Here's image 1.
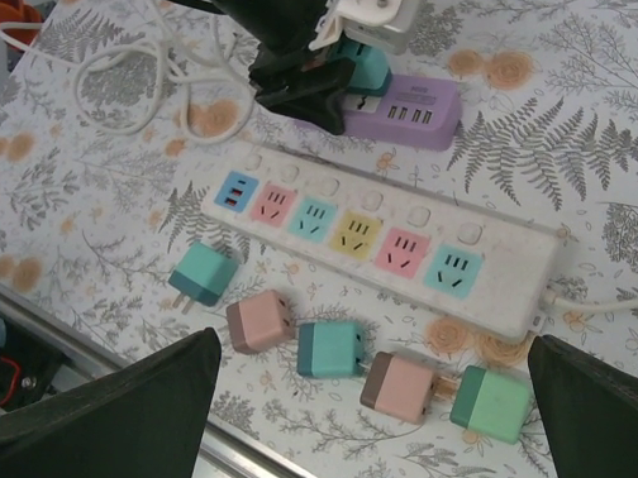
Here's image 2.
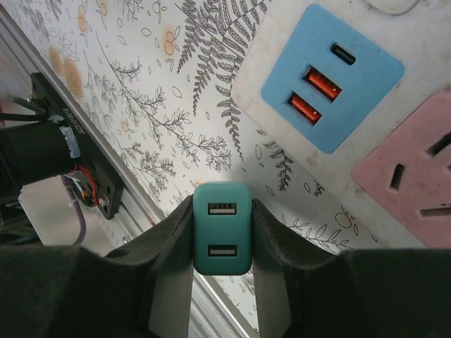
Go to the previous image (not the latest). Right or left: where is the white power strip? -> right
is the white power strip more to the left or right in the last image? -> right
